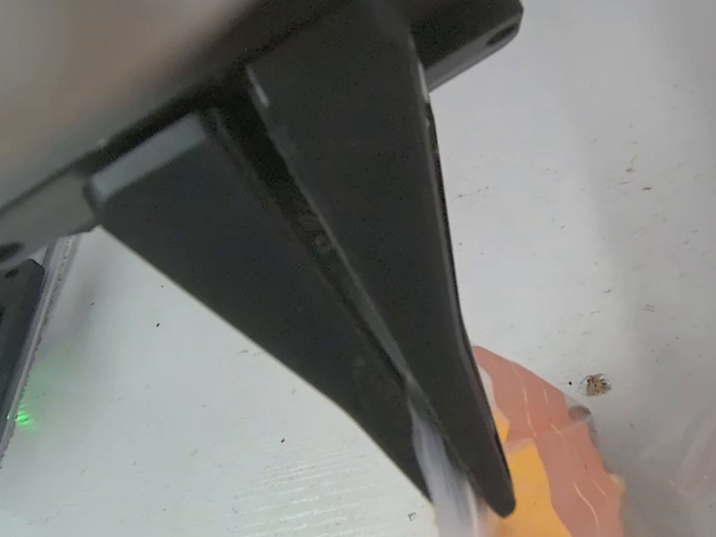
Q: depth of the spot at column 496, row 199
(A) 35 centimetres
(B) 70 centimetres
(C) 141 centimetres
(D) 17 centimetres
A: A
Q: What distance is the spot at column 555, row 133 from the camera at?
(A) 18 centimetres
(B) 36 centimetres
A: B
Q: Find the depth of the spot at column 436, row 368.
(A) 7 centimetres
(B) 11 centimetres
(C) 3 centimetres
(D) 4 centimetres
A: B
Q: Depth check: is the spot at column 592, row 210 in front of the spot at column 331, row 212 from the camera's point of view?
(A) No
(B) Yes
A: A
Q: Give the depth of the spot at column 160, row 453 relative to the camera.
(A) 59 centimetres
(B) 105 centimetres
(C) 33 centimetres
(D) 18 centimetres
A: C
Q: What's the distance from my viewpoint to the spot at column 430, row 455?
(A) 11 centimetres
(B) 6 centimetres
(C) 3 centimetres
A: A
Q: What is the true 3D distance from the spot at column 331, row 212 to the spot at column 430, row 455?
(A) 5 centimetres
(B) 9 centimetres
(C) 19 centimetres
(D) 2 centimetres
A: A
